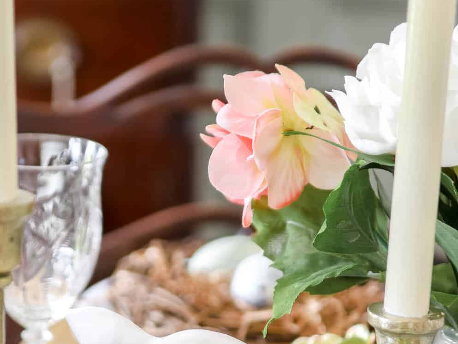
Hey, which is nearer the camera, the speckled egg at (221, 255) or the cut crystal wine glass?
=> I'd say the cut crystal wine glass.
How long is it, the speckled egg at (221, 255), in meters? Round it.
=> I make the speckled egg at (221, 255) about 0.06 meters.
how far is it the cut crystal wine glass at (53, 248) to the speckled egg at (221, 255)
Answer in meters. Round it.
=> It's about 0.30 meters.
